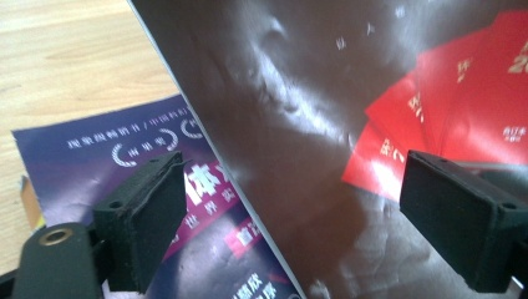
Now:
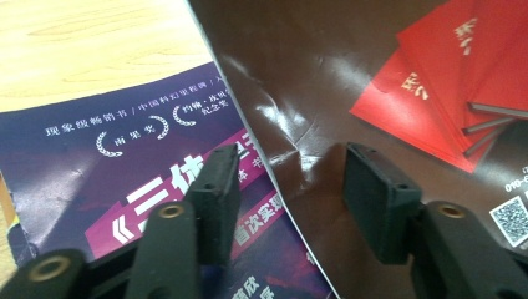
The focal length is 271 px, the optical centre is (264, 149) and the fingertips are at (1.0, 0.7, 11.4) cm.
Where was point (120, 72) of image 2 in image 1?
[129, 91]
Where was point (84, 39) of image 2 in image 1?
[97, 61]
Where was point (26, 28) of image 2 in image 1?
[45, 52]
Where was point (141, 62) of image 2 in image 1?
[149, 82]
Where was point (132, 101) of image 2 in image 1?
[144, 116]
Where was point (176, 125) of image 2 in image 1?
[184, 137]
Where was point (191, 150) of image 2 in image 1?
[197, 160]
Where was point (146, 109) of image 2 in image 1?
[157, 123]
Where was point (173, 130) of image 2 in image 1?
[182, 142]
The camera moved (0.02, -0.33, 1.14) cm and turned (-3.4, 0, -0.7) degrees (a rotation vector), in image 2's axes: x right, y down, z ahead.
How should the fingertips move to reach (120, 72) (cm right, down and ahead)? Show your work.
In image 1: (129, 91)
Lens distortion: small
With the camera's turn undone = (129, 91) rotated by (3.4, 0, 0.7) degrees = (128, 72)
Disparity in x = 128 − 120 = 8 px, too small to triangulate
Estimated depth ≈ 18.2 cm
Right of the camera = (x − centre x) × depth / focal length = (120 − 264) × 18.2 / 271 = -9.7 cm
Down from the camera = (y − centre y) × depth / focal length = (72 − 149) × 18.2 / 271 = -5.2 cm
Offset = (right, down, depth) − fingertips = (-9.7, -5.2, 18.2) − (1.0, 0.7, 11.4) = (-10.7, -5.9, 6.8) cm
Would the fingertips close on that exact spot? no
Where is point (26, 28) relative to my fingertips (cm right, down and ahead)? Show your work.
In image 1: (45, 52)
Lens distortion: small, but there's too little parallax to triangulate reliably
Estimated depth ≈ 19.3 cm
Right of the camera ≈ -17.1 cm
Down from the camera ≈ -8.7 cm
Offset = (right, down, depth) − fingertips = (-17.1, -8.7, 19.3) − (1.0, 0.7, 11.4) = (-18.1, -9.4, 7.9) cm
Would the fingertips close on that exact spot? no
